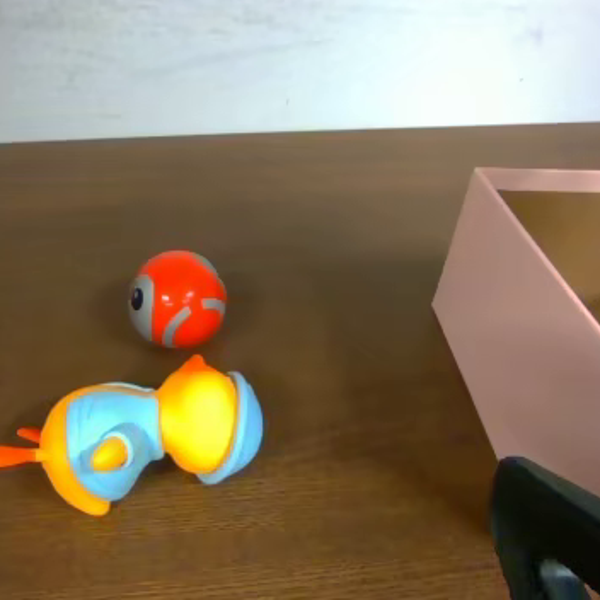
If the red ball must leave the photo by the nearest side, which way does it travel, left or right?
left
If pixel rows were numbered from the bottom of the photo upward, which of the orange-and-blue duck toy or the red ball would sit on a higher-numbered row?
the red ball
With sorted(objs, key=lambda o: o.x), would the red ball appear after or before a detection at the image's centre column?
before
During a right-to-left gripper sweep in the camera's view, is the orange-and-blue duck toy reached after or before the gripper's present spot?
after
